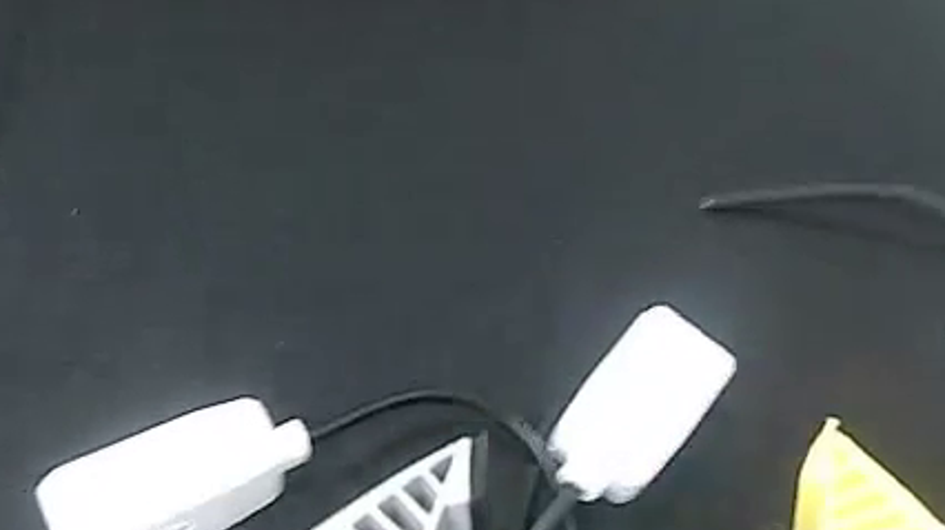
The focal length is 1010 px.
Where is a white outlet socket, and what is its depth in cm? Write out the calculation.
Pixel: (642, 402)
Opposite edges: (590, 372), (681, 446)
Apparent span = √((681 - 590)² + (446 - 372)²) = 117 px
Physical span ≈ 3.2 cm
Distance = focal length · physical span / apparent span = 1010 · 3.2 / 117 = 27.6 cm
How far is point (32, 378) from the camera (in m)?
0.26
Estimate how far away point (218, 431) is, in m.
0.23
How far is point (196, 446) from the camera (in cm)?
23.1
